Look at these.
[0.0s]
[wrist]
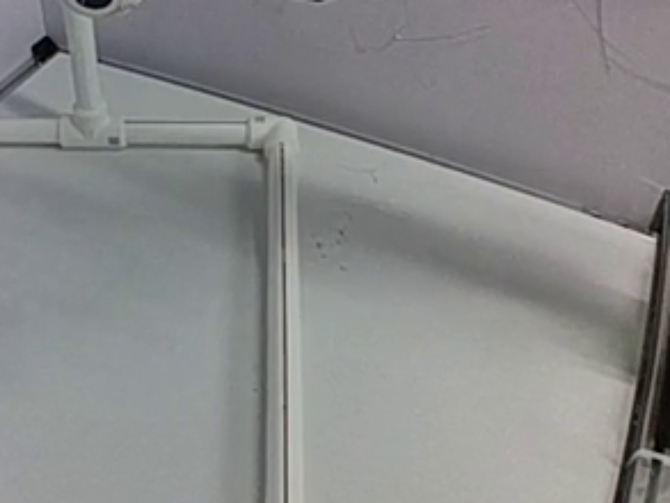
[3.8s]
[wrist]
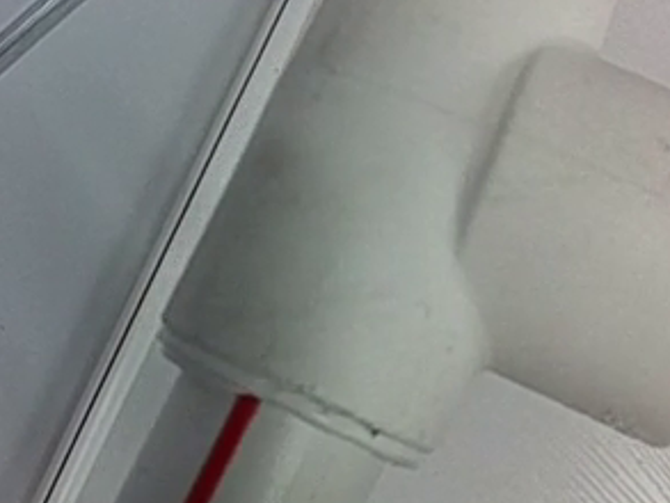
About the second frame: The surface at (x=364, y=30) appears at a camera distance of 8 cm.
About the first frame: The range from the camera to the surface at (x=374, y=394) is 58 cm.
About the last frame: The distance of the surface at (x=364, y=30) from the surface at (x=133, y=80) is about 49 cm.
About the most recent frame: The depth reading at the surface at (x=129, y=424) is 47 cm.
